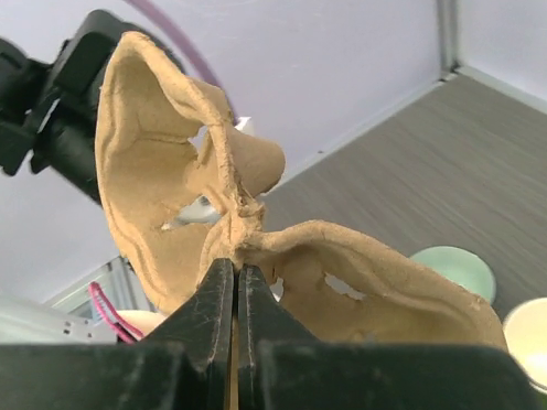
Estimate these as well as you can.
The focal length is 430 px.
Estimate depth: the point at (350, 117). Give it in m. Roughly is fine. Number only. 0.89
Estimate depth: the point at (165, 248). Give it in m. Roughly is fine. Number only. 0.18
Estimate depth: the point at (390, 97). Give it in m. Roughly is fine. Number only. 0.91
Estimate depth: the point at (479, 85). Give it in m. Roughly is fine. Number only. 0.82
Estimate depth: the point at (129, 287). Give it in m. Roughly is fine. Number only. 0.79
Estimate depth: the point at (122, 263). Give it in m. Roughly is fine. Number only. 0.83
